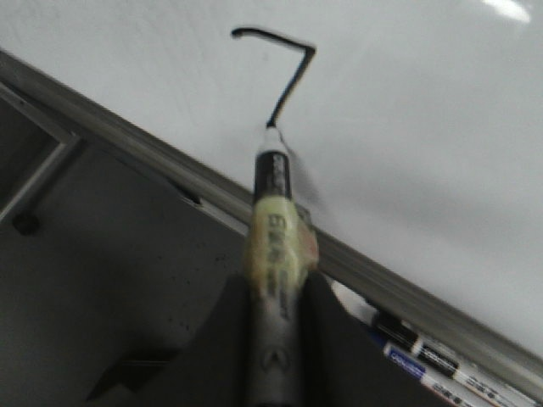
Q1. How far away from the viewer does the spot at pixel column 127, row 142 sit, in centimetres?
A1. 23.6 centimeters

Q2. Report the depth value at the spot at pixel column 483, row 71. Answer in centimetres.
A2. 13.4 centimeters

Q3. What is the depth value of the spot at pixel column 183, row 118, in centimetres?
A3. 21.0 centimeters

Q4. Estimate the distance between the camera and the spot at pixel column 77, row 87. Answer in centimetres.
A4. 23.9 centimeters

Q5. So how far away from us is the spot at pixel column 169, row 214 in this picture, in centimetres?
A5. 113.6 centimeters

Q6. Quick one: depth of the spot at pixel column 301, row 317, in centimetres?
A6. 9.9 centimeters

